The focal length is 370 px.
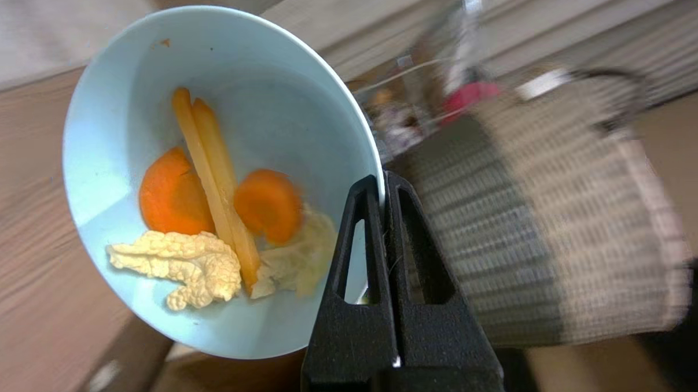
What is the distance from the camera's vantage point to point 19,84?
2.232 feet

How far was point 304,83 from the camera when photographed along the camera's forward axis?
0.485ft

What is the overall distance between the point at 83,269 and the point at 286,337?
26.68 inches

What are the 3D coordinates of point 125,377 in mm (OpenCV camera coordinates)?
(-395, 322, 647)

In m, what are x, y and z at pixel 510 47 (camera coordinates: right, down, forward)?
(0.605, -0.559, 1.396)

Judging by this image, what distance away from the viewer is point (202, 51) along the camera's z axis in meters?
0.142

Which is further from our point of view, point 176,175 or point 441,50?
point 441,50

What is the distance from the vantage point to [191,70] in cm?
15.2

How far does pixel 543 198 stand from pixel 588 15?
1.204 m

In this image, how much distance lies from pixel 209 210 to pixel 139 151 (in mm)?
39

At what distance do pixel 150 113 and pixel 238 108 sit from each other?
0.121 feet

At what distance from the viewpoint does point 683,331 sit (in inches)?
26.41

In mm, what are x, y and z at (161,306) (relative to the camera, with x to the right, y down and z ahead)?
(-81, 47, 157)

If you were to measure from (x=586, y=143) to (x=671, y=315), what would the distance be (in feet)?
0.827

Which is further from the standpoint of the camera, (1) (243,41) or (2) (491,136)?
(2) (491,136)

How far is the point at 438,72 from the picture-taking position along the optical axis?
1037 millimetres

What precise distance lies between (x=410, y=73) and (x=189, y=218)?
1.026 m

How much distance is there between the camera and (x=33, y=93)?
699mm

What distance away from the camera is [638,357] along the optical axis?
674 mm

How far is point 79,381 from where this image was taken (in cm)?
57.9

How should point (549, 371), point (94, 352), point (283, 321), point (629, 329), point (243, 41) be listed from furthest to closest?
1. point (549, 371)
2. point (94, 352)
3. point (629, 329)
4. point (283, 321)
5. point (243, 41)

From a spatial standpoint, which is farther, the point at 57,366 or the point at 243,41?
the point at 57,366

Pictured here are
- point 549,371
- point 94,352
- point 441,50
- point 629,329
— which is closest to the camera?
point 629,329
